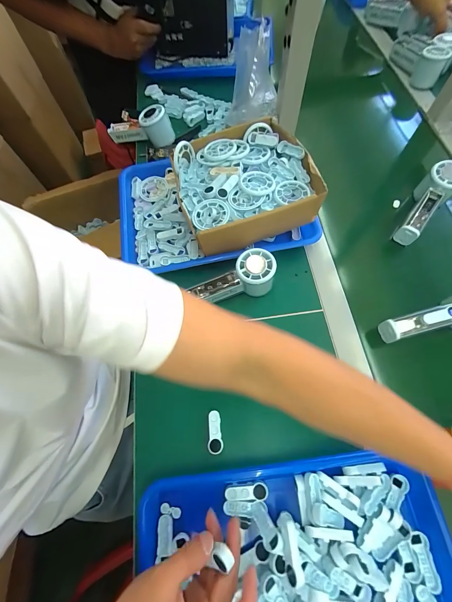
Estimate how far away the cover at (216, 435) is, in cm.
33.8
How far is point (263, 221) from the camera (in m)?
0.400
